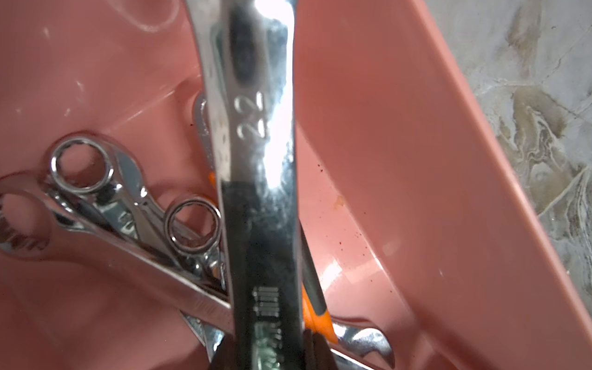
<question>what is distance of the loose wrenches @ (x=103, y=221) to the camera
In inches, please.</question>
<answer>4.5in</answer>
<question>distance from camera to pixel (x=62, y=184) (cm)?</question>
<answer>10.7cm</answer>
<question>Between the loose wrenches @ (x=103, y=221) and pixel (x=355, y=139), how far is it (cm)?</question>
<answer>10.2cm</answer>
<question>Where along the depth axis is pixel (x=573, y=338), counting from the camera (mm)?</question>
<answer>97mm</answer>
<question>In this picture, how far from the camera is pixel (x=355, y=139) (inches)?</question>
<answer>4.9in</answer>
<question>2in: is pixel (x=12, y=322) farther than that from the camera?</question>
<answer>yes</answer>
